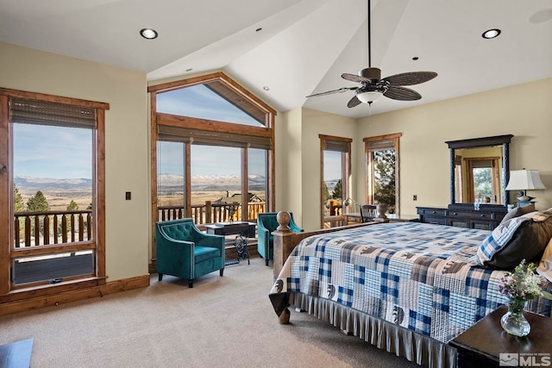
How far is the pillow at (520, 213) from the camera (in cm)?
274.6
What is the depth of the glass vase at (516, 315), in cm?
130.8
